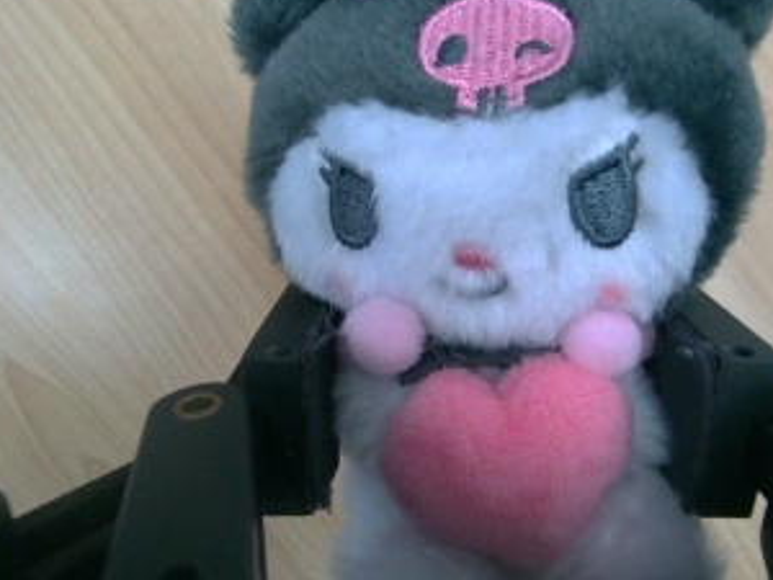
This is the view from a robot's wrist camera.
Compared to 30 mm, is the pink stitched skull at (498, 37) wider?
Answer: Nope
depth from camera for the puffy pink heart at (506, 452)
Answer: Roughly 72 mm from the viewpoint.
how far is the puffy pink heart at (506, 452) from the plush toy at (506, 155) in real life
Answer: It's about 38 mm.
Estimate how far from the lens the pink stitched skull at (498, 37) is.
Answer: Roughly 69 mm from the viewpoint.
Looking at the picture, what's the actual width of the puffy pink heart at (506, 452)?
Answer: I'd put it at 28 mm.
